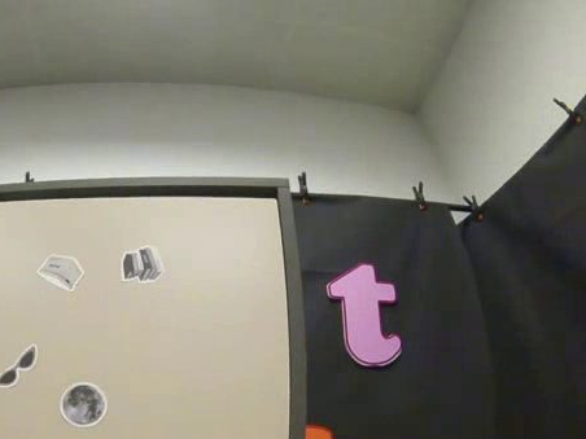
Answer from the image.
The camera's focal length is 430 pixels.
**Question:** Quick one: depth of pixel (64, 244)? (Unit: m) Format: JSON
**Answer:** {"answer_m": 0.440}

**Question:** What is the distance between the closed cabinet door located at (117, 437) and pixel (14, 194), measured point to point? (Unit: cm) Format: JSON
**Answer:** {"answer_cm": 38.4}

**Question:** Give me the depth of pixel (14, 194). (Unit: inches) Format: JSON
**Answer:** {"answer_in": 18.3}

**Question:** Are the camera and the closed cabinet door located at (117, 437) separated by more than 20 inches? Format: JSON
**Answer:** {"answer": false}

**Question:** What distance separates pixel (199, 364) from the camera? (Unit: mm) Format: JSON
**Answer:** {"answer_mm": 382}

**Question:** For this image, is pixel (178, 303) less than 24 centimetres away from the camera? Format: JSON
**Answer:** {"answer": false}

